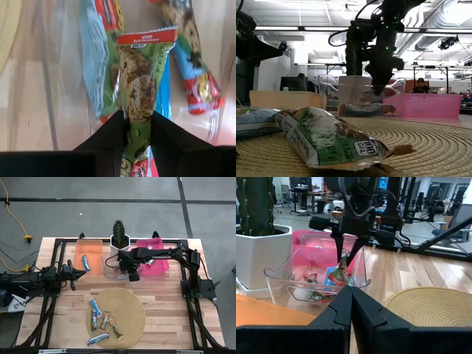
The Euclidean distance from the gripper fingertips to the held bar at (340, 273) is 24.4 centimeters.
